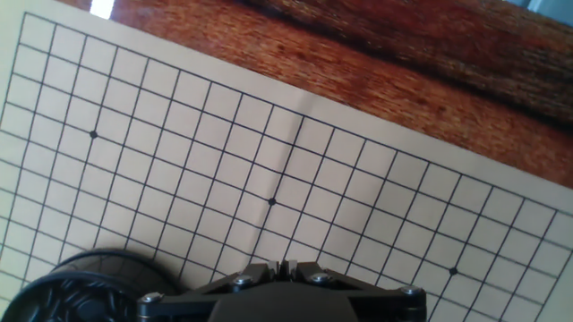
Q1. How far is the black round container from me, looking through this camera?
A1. 10.6 in

